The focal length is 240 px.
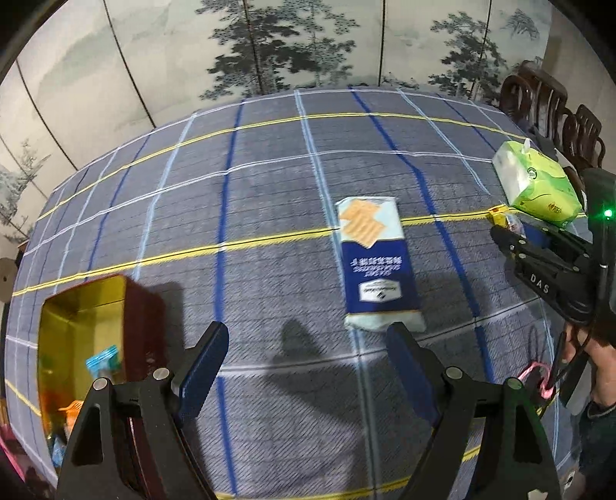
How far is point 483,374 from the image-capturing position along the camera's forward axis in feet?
0.444

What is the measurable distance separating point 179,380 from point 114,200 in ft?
1.168

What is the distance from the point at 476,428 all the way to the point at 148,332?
272 millimetres

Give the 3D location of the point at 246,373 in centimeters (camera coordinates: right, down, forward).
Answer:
(-4.4, 8.2, 15.5)

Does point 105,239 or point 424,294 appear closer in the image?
point 424,294

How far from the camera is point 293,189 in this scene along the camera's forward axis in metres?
0.237

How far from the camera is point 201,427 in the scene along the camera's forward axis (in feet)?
0.440

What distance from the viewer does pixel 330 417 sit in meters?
0.137

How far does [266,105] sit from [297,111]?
71 millimetres

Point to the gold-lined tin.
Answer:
(85, 308)

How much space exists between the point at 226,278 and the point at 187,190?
142mm

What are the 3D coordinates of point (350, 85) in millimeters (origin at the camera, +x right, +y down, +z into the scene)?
(180, -723, 763)

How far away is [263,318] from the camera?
6.89 inches

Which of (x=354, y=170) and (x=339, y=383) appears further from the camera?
(x=354, y=170)

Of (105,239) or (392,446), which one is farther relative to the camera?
(105,239)

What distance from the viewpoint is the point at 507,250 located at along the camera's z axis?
0.605 ft

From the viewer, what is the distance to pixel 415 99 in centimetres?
34.8

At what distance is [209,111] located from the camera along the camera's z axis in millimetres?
366
